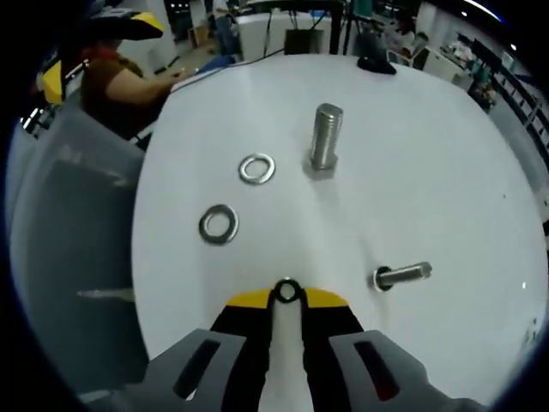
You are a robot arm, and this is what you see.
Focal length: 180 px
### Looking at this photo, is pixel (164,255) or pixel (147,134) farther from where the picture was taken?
pixel (147,134)

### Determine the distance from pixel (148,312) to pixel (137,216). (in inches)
4.1

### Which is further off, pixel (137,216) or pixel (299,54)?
pixel (299,54)

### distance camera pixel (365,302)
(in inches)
4.5

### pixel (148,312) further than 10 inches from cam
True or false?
false

